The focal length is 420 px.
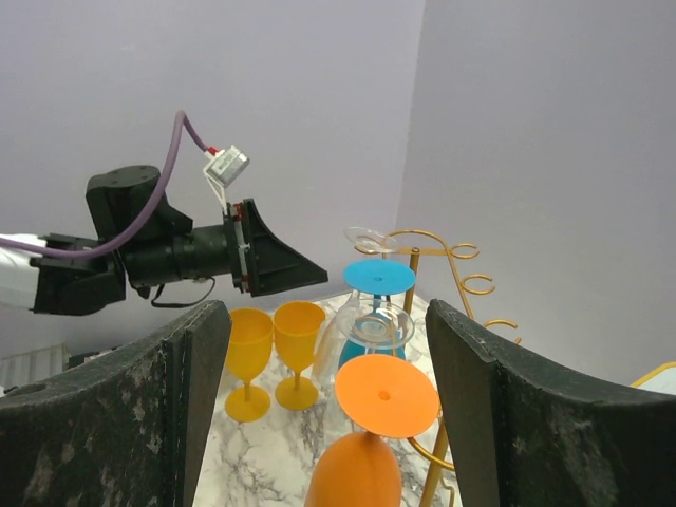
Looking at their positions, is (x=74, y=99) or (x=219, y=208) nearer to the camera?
(x=74, y=99)

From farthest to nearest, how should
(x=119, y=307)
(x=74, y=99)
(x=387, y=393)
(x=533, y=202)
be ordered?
1. (x=119, y=307)
2. (x=533, y=202)
3. (x=74, y=99)
4. (x=387, y=393)

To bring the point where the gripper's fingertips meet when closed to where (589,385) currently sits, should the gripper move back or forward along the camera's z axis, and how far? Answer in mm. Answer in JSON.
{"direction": "back", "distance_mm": 78}

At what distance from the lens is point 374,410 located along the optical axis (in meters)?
0.281

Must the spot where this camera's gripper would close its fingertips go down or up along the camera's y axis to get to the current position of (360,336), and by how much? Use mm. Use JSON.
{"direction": "down", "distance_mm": 48}

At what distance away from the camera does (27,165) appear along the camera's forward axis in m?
0.607

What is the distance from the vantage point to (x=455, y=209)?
855 mm

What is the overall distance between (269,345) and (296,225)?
0.350 m

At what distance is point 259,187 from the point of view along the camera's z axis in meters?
0.813

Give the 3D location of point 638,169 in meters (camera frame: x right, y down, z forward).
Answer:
(0.393, -0.115, 0.540)

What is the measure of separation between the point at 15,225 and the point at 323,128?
1.797ft

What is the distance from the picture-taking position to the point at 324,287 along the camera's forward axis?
1020 mm

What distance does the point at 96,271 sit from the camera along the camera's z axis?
0.388 meters

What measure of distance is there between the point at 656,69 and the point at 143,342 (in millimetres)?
638

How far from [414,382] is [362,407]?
0.047 meters

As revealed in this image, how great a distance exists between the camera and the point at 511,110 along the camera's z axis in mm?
688

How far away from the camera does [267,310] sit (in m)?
0.942

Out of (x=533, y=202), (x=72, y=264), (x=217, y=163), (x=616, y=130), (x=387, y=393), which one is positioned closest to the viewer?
(x=387, y=393)

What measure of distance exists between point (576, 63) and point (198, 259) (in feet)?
1.889

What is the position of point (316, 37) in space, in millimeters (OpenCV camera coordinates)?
(-44, -391, 734)

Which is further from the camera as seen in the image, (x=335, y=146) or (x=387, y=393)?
(x=335, y=146)

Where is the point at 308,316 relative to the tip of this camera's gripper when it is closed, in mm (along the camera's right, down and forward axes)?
(-46, 77, 523)

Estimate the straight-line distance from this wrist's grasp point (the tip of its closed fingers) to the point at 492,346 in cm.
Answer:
6.8

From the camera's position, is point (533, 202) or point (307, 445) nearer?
point (307, 445)

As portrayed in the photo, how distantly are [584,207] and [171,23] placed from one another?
2.227ft

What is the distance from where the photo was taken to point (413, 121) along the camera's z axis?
0.911 m

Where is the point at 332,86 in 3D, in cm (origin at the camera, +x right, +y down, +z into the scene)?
(-1.7, -32.7, 79.2)
